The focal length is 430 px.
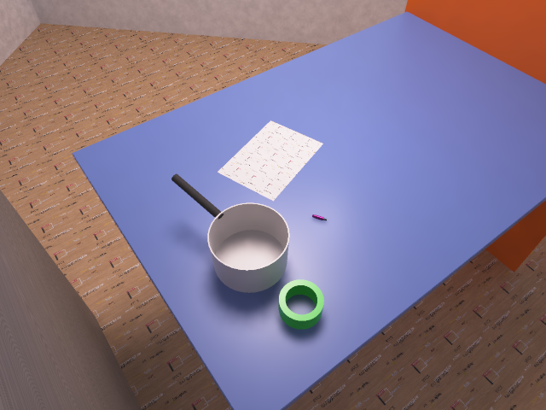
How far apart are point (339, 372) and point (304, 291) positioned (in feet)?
3.249

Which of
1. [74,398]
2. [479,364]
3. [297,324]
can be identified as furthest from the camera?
[479,364]

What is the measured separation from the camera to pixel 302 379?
36.93 inches

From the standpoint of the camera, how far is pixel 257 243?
45.71 inches

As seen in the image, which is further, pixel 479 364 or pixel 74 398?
pixel 479 364

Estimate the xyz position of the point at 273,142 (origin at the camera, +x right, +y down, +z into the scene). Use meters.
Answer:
(0.001, -0.208, 1.420)

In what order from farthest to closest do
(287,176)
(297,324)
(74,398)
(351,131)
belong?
(351,131), (287,176), (297,324), (74,398)

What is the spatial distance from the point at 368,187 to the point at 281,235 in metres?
0.341

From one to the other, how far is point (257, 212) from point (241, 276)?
19.5 centimetres

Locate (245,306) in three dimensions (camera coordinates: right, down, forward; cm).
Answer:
(-6.8, 24.8, 104.8)

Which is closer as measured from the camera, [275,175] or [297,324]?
[297,324]

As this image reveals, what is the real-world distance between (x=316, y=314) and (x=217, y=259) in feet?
0.866

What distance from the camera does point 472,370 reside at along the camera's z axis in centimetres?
187.6

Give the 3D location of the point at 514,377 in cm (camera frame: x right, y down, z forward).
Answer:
(104.5, 74.9, 185.5)

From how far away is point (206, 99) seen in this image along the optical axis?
156.5 centimetres

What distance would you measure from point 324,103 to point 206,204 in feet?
2.246

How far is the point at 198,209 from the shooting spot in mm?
1239

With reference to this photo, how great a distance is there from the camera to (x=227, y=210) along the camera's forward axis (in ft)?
3.594

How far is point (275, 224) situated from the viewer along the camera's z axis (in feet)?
3.687

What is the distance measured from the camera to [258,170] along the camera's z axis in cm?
133.8

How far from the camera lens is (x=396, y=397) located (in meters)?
1.804

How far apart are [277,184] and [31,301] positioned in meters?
0.711

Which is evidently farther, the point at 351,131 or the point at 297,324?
the point at 351,131
